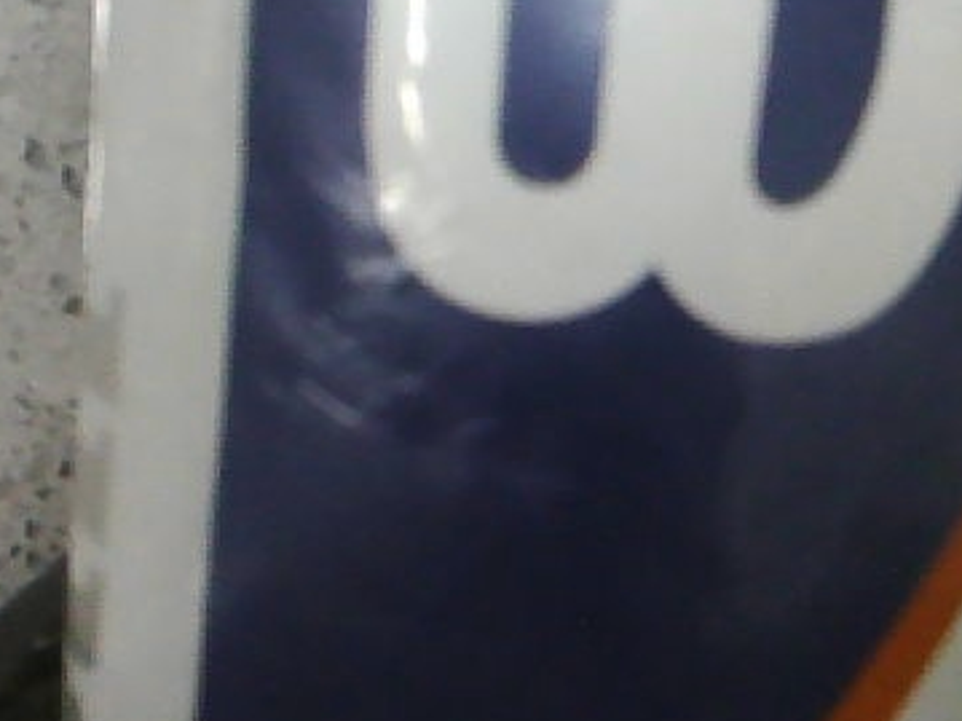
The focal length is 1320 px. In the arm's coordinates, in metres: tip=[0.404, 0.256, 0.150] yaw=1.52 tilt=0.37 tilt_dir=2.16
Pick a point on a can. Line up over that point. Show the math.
Can: at (612, 33)
Spot straight below the gripper: (439, 524)
Offset right in the image ≈ -0.009 m (measured in the arm's xy plane; from this camera angle, the point appears right of the landing spot)
Offset up in the image ≈ 0.050 m
Image right, in the arm's axes = (cos(yaw), sin(yaw)) = (cos(1.52), sin(1.52)) = (0.051, 0.999)
Image up, in the arm's axes = (-sin(yaw), cos(yaw)) = (-0.999, 0.051)
Move = offset right × image right + offset up × image up = -0.009 × (0.051, 0.999) + 0.050 × (-0.999, 0.051) = (-0.050, -0.006) m
Target = tip + move = (0.404, 0.256) + (-0.050, -0.006) = (0.354, 0.250) m
Length of the move = √((-0.050)² + (-0.006)²) = 0.050 m
Lined up already (within 0.02 m)? 0.050 ≥ 0.02, so no
